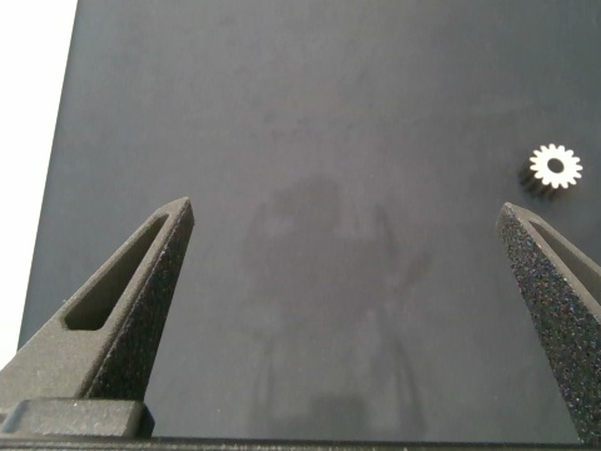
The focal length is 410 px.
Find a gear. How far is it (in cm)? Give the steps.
Position in the image: (552, 173)
Opposite edges: (530, 160), (575, 183)
Size in the image = √((575 − 530)² + (183 − 160)²) = 51 px
Physical size ≈ 4.0 cm
Distance from the camera = focal length × physical size / size in the image = 410 × 4.0 / 51 = 32.2 cm
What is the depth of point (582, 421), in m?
0.08
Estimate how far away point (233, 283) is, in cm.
34.9
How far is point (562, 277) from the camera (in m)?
0.09
